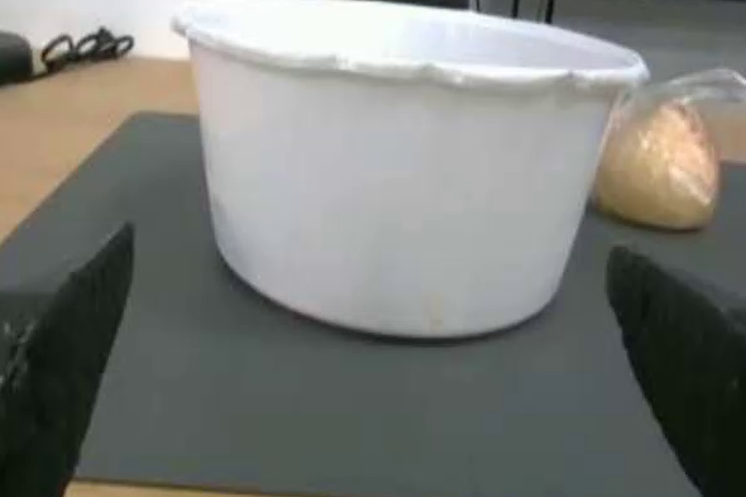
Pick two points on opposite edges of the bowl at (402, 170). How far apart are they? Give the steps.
Physical size ≈ 17.9 cm
Edges: (203, 153), (590, 187)
Size in pixels = sqrt((590 - 203)^2 + (187 - 153)^2) = 388 px
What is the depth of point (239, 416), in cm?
23.8
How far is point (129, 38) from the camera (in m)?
0.764
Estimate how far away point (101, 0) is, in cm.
78.8
